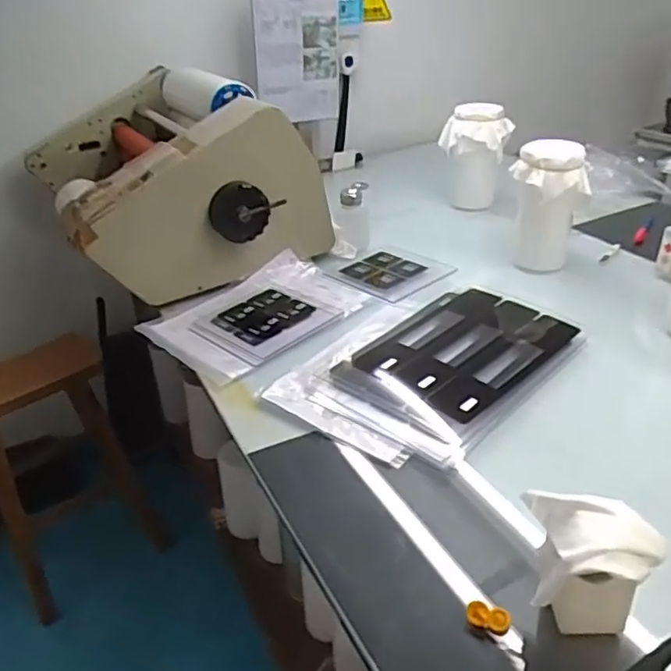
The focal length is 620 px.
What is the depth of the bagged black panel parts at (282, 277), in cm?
100.4
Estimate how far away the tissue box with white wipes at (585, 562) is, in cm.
48.7
